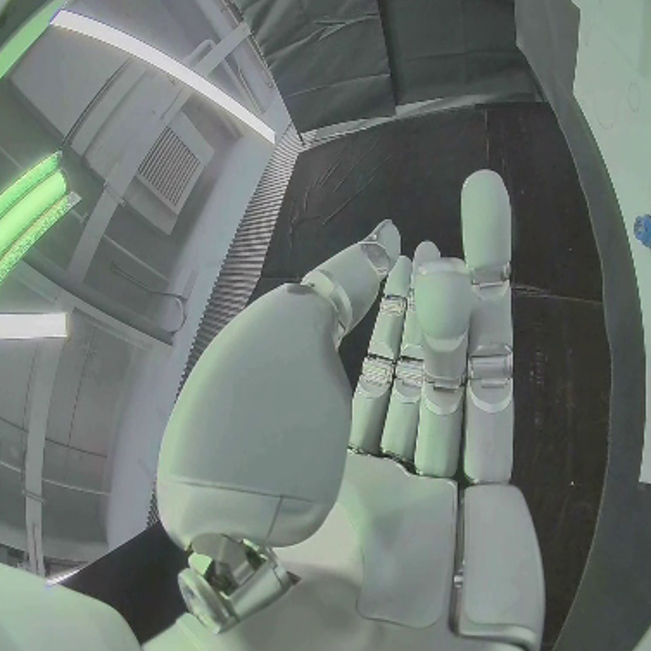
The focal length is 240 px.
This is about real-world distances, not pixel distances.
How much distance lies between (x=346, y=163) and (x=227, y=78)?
1908mm

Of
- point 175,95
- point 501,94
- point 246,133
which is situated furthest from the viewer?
point 246,133

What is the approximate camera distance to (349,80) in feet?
2.759

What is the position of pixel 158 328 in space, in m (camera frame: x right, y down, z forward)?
(-1.255, 0.027, 1.499)

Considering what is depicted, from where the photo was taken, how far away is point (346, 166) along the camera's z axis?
100.7 cm

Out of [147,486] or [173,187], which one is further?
[173,187]

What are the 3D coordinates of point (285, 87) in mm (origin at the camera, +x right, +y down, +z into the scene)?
(-210, -963, 939)

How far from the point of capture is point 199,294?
1484 mm

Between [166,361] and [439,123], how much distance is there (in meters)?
1.965

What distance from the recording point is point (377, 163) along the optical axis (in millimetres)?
908

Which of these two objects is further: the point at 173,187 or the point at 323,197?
the point at 173,187

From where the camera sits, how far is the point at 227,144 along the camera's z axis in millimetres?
1893

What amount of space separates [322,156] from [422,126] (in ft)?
1.766

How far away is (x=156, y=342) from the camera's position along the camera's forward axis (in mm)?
1435

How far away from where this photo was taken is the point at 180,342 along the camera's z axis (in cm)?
143.8

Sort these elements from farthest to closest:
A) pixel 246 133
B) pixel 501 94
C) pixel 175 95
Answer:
pixel 246 133
pixel 175 95
pixel 501 94

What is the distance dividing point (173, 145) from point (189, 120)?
247 millimetres

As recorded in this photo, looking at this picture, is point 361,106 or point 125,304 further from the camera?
point 125,304

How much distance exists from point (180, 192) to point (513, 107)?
88.15 inches

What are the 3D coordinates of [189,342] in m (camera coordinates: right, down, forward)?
(-0.891, 0.094, 1.382)

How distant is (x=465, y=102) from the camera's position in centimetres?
74.4

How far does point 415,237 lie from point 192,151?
1937mm

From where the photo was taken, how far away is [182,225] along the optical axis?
5.565ft
